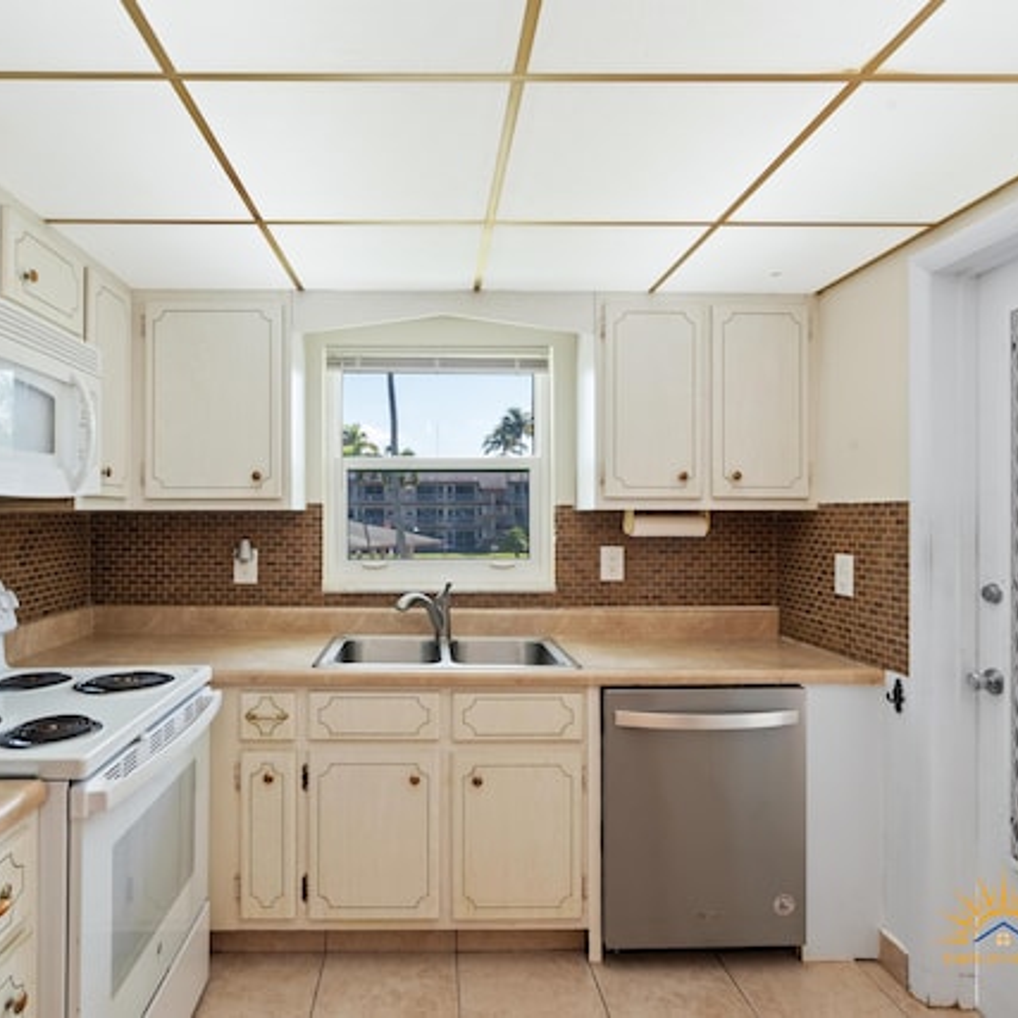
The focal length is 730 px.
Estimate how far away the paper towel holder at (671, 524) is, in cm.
272.1
